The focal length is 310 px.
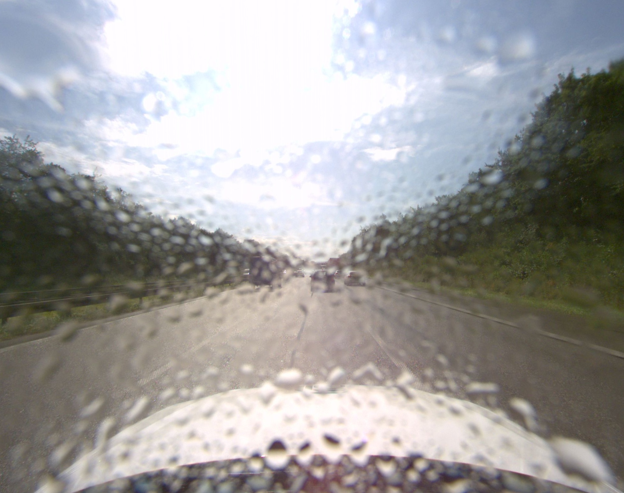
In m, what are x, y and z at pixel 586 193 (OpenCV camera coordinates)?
(16.22, -3.02, 18.19)

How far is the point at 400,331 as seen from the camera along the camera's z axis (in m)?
7.23

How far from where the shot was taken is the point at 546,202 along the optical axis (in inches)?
932

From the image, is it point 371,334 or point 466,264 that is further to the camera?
point 466,264

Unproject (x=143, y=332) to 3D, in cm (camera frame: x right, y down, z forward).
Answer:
(-417, 212, 754)

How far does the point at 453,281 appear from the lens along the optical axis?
85.4 feet

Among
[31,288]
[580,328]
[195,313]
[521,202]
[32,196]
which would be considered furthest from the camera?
[32,196]

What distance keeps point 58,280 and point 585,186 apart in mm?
53079

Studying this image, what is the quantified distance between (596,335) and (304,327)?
6592 millimetres

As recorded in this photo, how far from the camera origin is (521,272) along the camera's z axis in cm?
1847

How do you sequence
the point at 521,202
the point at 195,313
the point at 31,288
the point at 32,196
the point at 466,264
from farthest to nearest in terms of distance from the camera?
the point at 32,196, the point at 31,288, the point at 466,264, the point at 521,202, the point at 195,313

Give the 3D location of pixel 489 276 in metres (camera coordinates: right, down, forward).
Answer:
(12.78, 2.21, 21.82)

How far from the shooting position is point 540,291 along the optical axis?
15.7 m

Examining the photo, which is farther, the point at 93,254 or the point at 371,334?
the point at 93,254

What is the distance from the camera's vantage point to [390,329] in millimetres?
7553

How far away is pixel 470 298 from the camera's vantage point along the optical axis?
1472cm

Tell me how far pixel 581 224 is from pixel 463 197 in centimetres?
2050

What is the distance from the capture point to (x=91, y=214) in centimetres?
4681

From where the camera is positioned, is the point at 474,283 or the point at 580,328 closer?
the point at 580,328

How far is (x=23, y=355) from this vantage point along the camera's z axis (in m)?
5.63

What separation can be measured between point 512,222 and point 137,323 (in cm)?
2625

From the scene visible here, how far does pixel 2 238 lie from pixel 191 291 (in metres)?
37.2

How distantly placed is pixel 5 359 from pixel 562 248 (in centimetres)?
2435
